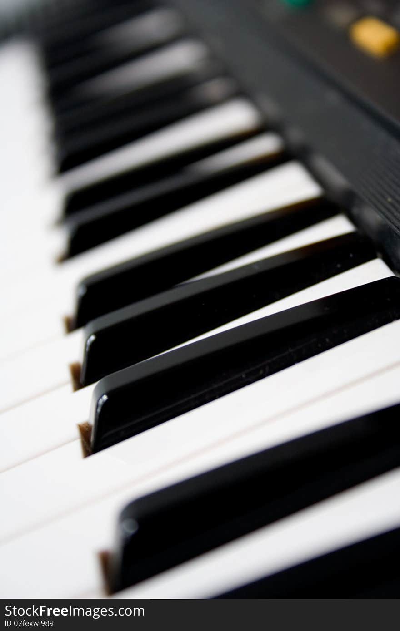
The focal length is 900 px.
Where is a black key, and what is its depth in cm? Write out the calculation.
Position in the image: (212, 303)
Endpoints: (83, 359), (367, 240)
Size in pixels = sqrt((367 - 83)^2 + (359 - 240)^2) = 308 px
Real size ≈ 6.9 cm
Distance from the camera = focal length * real size / size in pixels = 900 * 6.9 / 308 = 20.2 cm
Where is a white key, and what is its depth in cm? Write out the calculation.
Position in the image: (170, 140)
Endpoints: (64, 182), (255, 108)
Size in pixels = sqrt((255 - 64)^2 + (182 - 108)^2) = 205 px
Real size ≈ 6.0 cm
Distance from the camera = focal length * real size / size in pixels = 900 * 6.0 / 205 = 26.3 cm
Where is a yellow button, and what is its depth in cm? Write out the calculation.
Position in the image: (375, 36)
Endpoints: (351, 27), (398, 46)
Size in pixels = sqrt((398 - 351)^2 + (46 - 27)^2) = 51 px
Real size ≈ 1.3 cm
Distance from the camera = focal length * real size / size in pixels = 900 * 1.3 / 51 = 22.9 cm
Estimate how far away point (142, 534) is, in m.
0.166
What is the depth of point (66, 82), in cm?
31.0
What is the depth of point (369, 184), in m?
0.202
